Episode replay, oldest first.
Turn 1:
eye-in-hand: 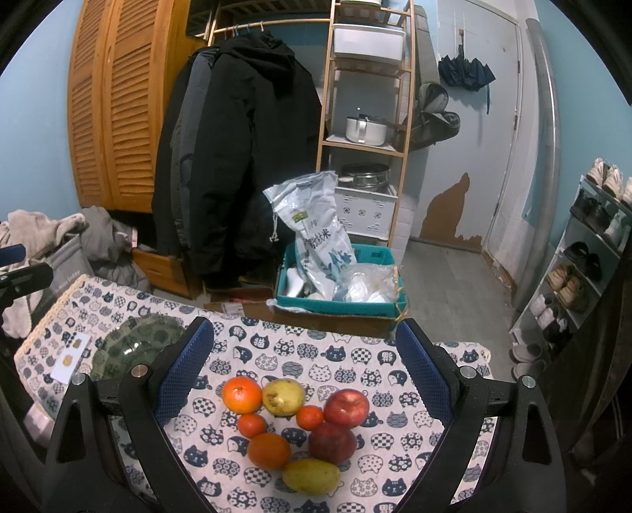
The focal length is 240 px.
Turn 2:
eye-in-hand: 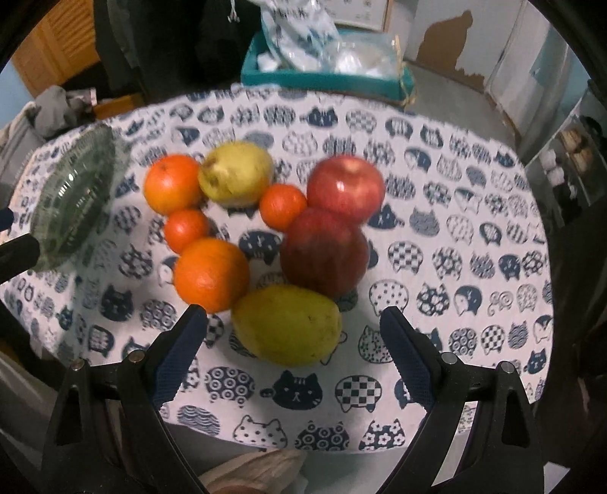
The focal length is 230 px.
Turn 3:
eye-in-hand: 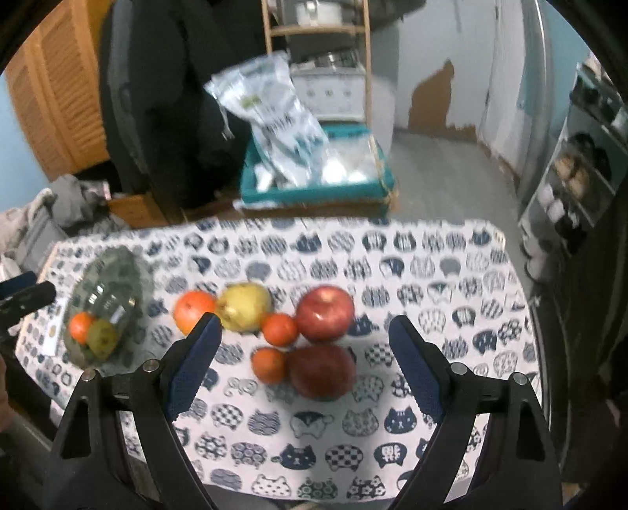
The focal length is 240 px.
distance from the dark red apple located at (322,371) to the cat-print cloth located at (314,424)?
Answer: 8.0 cm or so.
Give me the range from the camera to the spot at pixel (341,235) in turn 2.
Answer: The spot at pixel (341,235) in turn 2 sits about 16.2 cm away.
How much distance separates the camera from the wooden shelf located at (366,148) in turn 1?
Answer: Depth: 73.5 cm.
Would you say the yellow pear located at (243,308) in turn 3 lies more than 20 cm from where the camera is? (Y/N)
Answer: Y
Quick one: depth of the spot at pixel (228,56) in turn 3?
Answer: 44.5 cm.
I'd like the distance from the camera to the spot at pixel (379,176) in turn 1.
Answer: 85.7 cm, roughly.
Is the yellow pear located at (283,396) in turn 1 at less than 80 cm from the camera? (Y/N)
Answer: Y
